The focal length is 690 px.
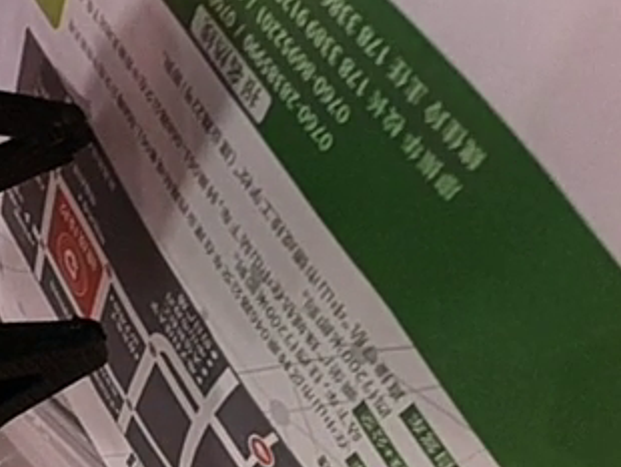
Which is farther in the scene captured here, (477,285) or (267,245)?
(267,245)

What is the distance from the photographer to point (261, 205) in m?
0.129

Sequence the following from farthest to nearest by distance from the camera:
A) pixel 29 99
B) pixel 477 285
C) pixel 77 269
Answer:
pixel 77 269 > pixel 29 99 > pixel 477 285

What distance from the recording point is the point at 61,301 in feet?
0.754

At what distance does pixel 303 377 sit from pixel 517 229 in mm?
61

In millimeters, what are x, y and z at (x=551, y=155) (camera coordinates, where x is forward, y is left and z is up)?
(82, -30, 10)

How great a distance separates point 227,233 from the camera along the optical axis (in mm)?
140

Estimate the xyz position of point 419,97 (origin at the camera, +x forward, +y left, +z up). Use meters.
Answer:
(0.095, -0.015, 0.019)

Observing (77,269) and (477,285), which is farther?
(77,269)

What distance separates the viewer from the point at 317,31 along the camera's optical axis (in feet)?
0.349

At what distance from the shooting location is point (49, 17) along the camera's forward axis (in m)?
0.182

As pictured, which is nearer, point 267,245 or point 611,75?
point 611,75

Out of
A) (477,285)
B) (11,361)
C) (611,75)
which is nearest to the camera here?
(611,75)

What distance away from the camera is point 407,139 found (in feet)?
0.324

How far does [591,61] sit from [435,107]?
0.081ft

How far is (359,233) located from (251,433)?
0.221 ft

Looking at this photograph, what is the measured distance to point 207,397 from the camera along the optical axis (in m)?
0.167

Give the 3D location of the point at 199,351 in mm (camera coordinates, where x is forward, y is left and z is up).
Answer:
(162, 27, -28)

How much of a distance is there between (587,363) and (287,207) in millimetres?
60

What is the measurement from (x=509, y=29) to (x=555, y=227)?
0.086 ft

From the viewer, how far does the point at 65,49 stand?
0.178 metres

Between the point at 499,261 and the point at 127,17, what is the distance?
0.341 feet

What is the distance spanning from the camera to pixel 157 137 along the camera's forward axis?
152 mm
